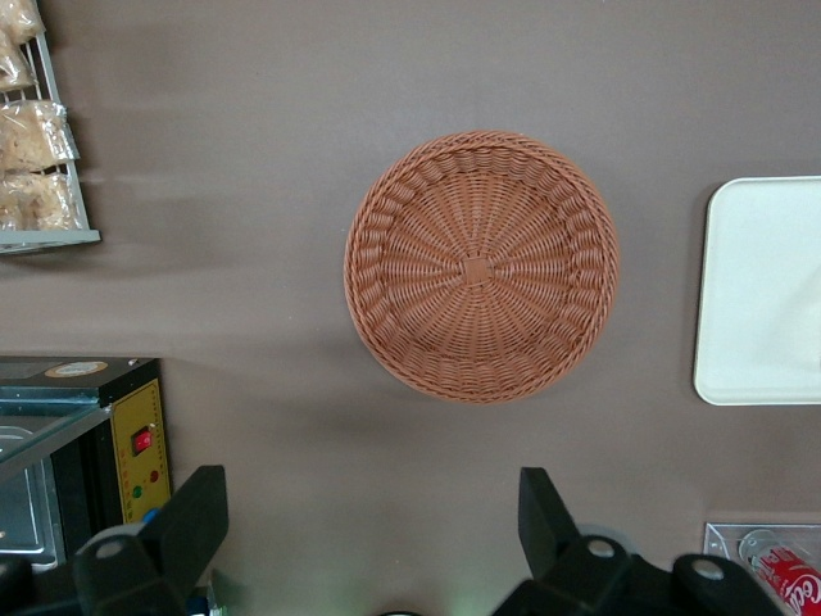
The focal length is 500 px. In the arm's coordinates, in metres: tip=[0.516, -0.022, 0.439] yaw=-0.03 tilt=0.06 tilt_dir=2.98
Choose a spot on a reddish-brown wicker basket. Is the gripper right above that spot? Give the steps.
Reddish-brown wicker basket: at (482, 250)
Going straight down, the gripper lands at: (422, 301)
Error right in the picture ≈ 0.070 m
Error up in the picture ≈ 0.059 m
Picture right, in the arm's axes = (cos(yaw), sin(yaw)) = (cos(-0.03), sin(-0.03)) = (1.000, -0.030)
Picture up, in the arm's axes = (-sin(yaw), cos(yaw)) = (0.030, 1.000)
Move = error right * picture right + error up * picture up = 0.070 * (1.000, -0.030) + 0.059 * (0.030, 1.000) = (0.072, 0.057) m
New position = tip + move = (0.516, -0.022) + (0.072, 0.057) = (0.588, 0.035) m
Distance to move = sqrt(0.072^2 + 0.057^2) = 0.092 m
Lined up (within 0.02 m)? 0.092 >= 0.02, so no
